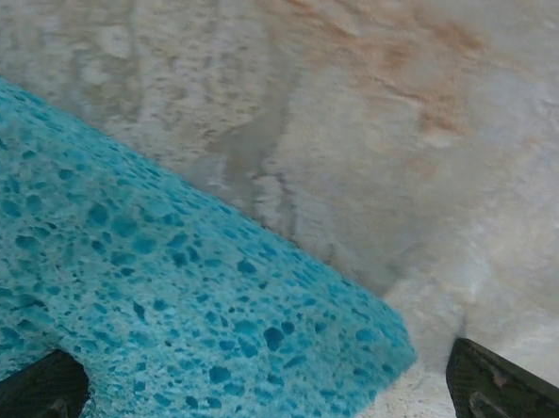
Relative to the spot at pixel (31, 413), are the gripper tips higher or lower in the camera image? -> The gripper tips are higher in the camera image.
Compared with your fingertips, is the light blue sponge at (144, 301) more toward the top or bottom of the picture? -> The light blue sponge at (144, 301) is nearer the top of the picture than the fingertips.
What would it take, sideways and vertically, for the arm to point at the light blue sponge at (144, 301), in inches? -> Along its own axes, the gripper should go toward the light blue sponge at (144, 301) by 1.0 in to the left and 1.0 in up.
